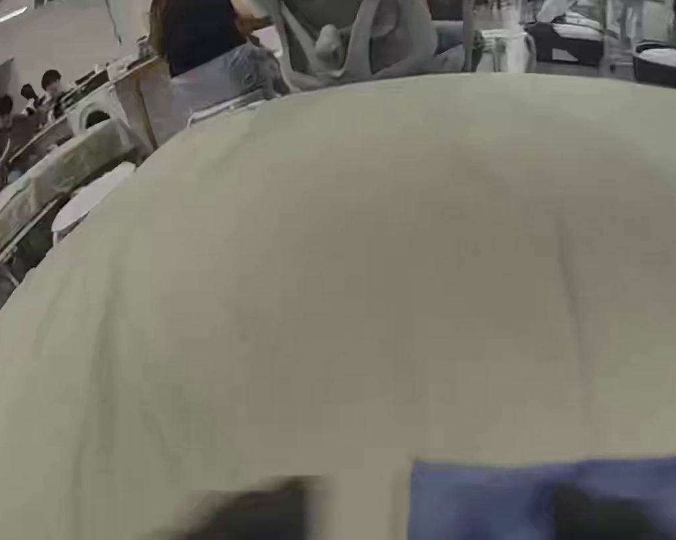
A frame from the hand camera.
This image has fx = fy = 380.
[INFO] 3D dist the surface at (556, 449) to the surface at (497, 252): 15.4 cm
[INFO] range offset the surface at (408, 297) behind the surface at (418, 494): 10.1 cm
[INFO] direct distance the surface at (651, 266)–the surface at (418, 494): 22.6 cm
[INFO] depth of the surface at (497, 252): 25.8 cm
